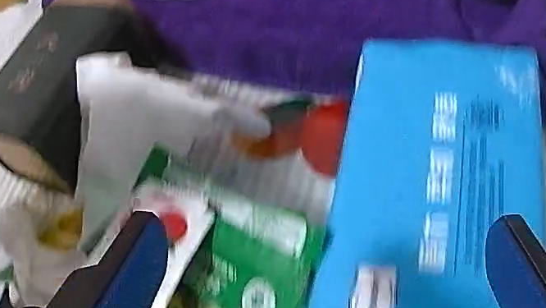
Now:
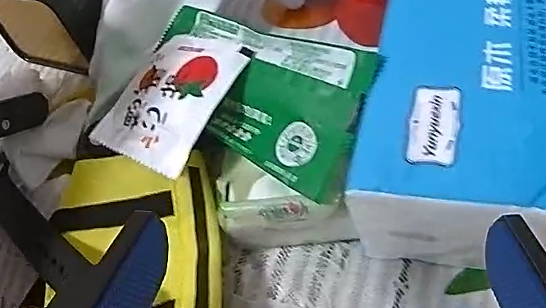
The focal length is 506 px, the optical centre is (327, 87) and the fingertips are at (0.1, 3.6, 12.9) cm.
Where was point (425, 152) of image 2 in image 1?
out of view
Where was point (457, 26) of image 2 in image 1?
[402, 195]
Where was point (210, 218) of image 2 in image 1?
out of view
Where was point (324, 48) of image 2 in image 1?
[280, 212]
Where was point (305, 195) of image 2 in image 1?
out of view
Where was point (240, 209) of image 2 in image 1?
out of view
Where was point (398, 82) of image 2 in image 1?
[344, 257]
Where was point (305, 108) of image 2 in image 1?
[265, 268]
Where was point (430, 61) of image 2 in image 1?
[375, 230]
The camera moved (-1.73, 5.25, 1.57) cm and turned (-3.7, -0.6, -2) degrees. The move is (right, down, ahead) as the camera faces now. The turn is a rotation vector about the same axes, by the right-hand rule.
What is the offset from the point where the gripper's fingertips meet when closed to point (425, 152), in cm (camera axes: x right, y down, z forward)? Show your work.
Same point in image 1: out of view, so can't triangulate
Depth: about 14.7 cm
Right of the camera = (x - centre x) * depth / focal length = (425 - 327) * 14.7 / 506 = 2.8 cm
Down from the camera = (y - centre y) * depth / focal length = (152 - 87) * 14.7 / 506 = 1.9 cm
Offset = (right, down, depth) - fingertips = (2.8, 1.9, 14.7) - (0.1, 3.6, 12.9) = (2.7, -1.7, 1.8) cm
Between the fingers? no
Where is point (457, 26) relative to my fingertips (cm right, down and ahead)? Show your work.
Same point in image 1: (402, 195)
Lens distortion: small
Corrected for the turn = (402, 195) rotated by (3.7, 0.6, 2) degrees = (403, 164)
Parallax in y = 164 - 26 = 138 px
Pixels from centre = 164 - 87 = 77 px
Depth = (focal length * move down - pixels from centre * move ahead) / parallax = (506 * 5.25 - 77 * 1.57) / 138 = (2656.5 - 120.89) / 138 = 2535.61 / 138 = 18.4 cm
Right of the camera: about 4.9 cm
Down from the camera: about -2.3 cm
Offset = (right, down, depth) - fingertips = (4.9, -2.3, 18.4) - (0.1, 3.6, 12.9) = (4.8, -5.9, 5.5) cm
Between the fingers? no
